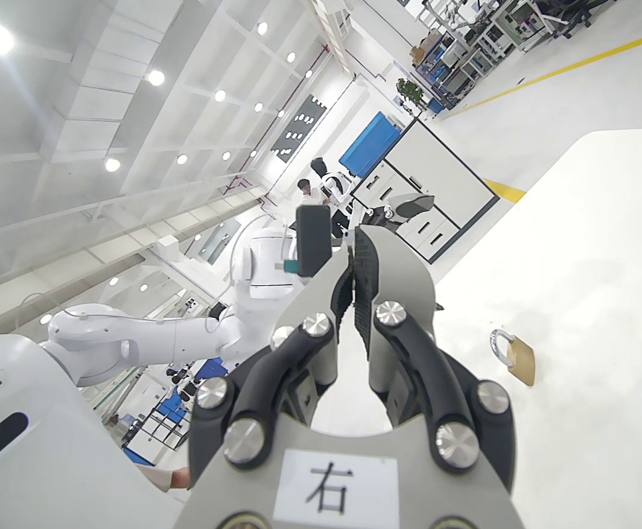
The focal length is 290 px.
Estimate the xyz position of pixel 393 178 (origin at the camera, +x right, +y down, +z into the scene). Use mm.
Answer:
(584, -673, 2193)

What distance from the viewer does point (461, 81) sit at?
5.227 m

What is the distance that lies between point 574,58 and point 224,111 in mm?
5065

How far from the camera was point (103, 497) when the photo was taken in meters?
0.346

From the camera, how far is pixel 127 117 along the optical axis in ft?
11.786

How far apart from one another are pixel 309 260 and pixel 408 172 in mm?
2128

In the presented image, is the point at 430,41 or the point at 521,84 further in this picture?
the point at 430,41

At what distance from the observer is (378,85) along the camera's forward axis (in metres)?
5.953

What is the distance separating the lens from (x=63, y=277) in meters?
4.012

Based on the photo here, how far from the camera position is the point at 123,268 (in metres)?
4.987

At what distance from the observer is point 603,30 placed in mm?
2249

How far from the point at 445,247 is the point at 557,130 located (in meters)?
1.253

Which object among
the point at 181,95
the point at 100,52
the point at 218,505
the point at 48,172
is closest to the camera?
the point at 218,505

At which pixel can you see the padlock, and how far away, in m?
(518, 359), 0.299 m

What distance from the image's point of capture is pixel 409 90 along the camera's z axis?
18.376 ft

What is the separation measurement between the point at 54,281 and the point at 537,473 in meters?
5.305

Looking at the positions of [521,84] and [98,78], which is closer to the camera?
[98,78]

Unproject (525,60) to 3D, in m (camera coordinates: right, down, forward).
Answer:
(3.210, -3.207, 3.920)
